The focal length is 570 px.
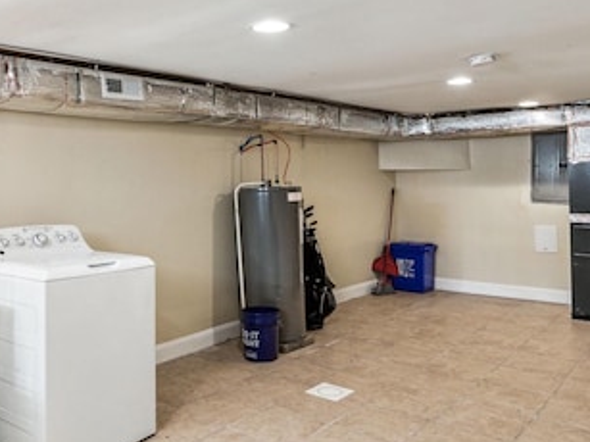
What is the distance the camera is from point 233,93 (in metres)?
4.14

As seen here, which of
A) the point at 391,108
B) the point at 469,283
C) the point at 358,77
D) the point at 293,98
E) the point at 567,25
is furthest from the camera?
the point at 469,283

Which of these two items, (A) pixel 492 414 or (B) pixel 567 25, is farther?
(A) pixel 492 414

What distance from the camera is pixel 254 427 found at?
128 inches

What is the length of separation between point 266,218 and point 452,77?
1.71 m

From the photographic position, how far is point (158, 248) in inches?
168

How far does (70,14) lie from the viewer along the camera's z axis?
2306 millimetres

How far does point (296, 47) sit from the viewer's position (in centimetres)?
306

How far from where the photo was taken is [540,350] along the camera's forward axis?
4.93 metres

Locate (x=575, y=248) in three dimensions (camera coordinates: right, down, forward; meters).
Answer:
(2.60, 0.24, 5.94)

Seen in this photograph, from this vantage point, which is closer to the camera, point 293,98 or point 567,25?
point 567,25

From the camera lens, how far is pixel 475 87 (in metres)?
4.62

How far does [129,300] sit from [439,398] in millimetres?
2054

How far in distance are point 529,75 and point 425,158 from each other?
2793 mm

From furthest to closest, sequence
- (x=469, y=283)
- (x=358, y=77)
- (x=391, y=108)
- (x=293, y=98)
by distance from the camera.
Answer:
(x=469, y=283) → (x=391, y=108) → (x=293, y=98) → (x=358, y=77)

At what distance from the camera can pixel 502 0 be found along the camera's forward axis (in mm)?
2444

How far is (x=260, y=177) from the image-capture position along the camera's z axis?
5.37m

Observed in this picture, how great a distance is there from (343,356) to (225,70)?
237 cm

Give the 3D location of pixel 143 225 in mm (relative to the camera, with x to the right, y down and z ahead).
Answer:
(-1136, 32, 4139)

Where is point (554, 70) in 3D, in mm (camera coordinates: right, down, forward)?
(1651, -997, 3984)

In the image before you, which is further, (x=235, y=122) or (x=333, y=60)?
(x=235, y=122)

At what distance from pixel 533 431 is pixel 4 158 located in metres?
3.34

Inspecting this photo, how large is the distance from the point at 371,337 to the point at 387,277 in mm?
2029
